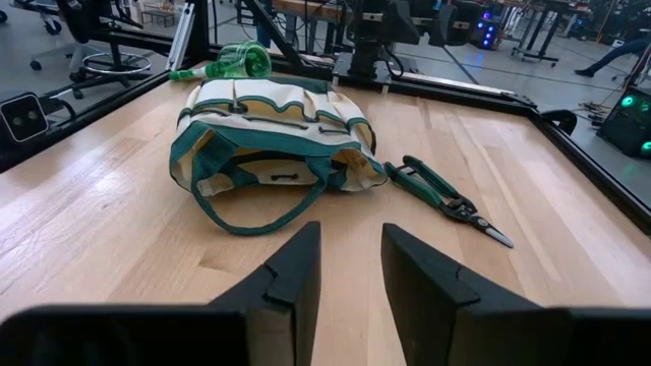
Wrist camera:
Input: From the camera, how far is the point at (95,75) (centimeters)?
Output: about 247.2 centimeters
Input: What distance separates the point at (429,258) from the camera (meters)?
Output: about 0.078 meters
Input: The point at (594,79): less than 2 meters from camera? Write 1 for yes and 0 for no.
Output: 0
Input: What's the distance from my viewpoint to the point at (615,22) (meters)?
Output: about 4.545 meters
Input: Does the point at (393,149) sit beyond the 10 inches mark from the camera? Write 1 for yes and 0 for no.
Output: 1
